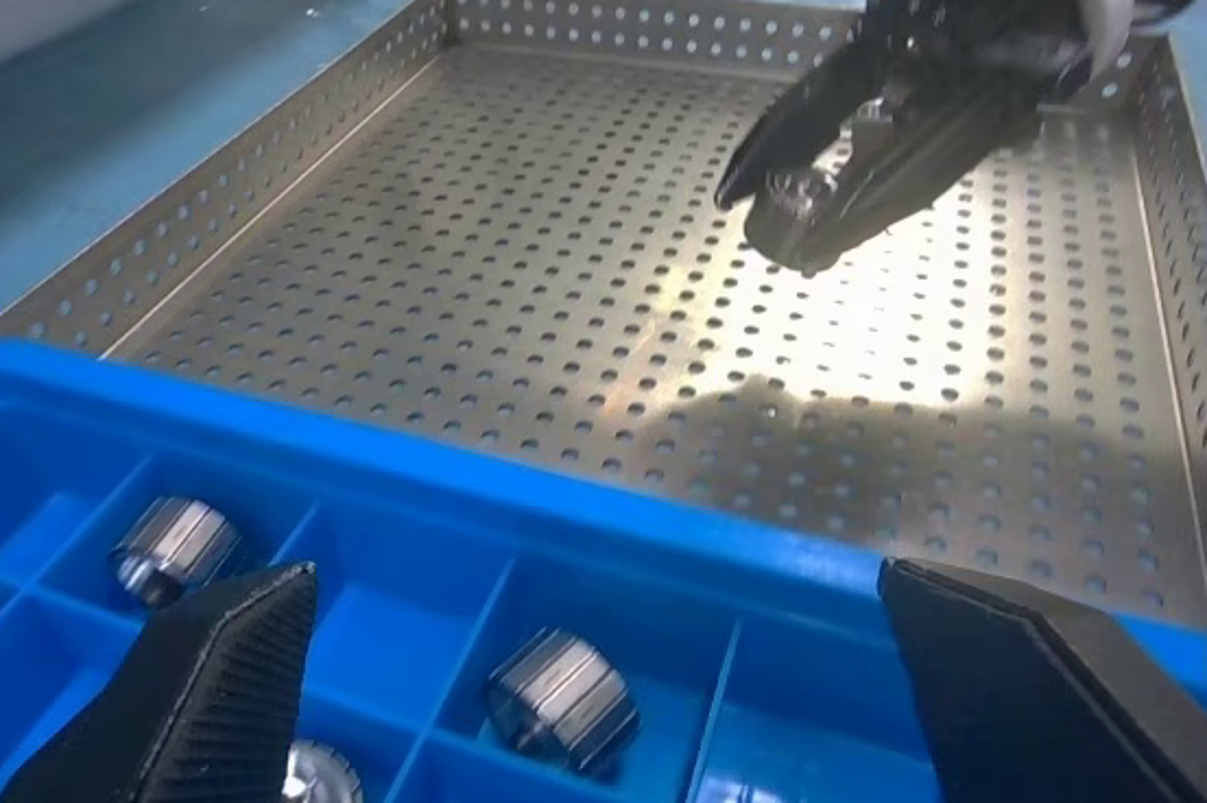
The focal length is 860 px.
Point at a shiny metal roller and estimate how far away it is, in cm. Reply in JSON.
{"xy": [182, 544], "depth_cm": 22.8}
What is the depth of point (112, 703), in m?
0.070
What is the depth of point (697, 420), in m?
0.306
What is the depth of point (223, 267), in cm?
40.1
